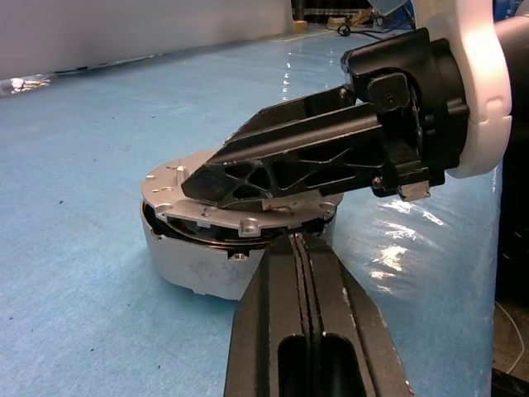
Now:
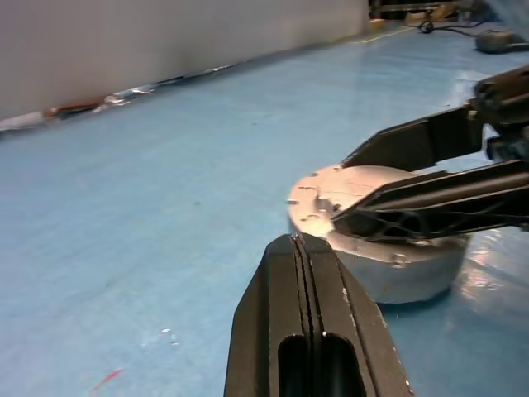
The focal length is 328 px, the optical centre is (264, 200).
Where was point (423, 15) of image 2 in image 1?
[343, 20]
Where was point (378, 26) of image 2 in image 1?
[302, 28]
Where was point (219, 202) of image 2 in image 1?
[87, 199]
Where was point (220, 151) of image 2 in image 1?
[105, 145]
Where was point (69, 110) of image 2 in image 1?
out of view
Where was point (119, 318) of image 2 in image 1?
out of view
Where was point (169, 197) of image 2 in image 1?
[28, 196]
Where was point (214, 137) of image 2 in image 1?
[103, 130]
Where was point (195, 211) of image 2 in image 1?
[55, 210]
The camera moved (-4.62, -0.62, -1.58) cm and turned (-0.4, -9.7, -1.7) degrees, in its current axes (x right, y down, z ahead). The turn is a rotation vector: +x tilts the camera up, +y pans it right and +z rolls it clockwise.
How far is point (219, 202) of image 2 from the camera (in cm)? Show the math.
In image 1: (87, 199)
Lens distortion: small
Corrected for the turn = (87, 199) rotated by (0.4, 9.7, 1.7) degrees = (153, 193)
Disparity in x = 153 - 219 = -66 px
Pixels from centre = 153 - 264 = -111 px
Depth = (focal length · move right - pixels from centre · move ahead) / disparity = (328 · (-4.62) - (-111) · (-1.58)) / (-66) = (-1515.36 - 175.38) / (-66) = -1690.74 / (-66) = 25.6 cm
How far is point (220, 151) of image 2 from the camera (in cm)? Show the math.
In image 1: (105, 145)
Lens distortion: small
Corrected for the turn = (105, 145) rotated by (0.4, 9.7, 1.7) degrees = (170, 143)
Disparity in x = 170 - 220 = -50 px
Pixels from centre = 170 - 264 = -94 px
Depth = (focal length · move right - pixels from centre · move ahead) / disparity = (328 · (-4.62) - (-94) · (-1.58)) / (-50) = (-1515.36 - 148.52) / (-50) = -1663.88 / (-50) = 33.3 cm
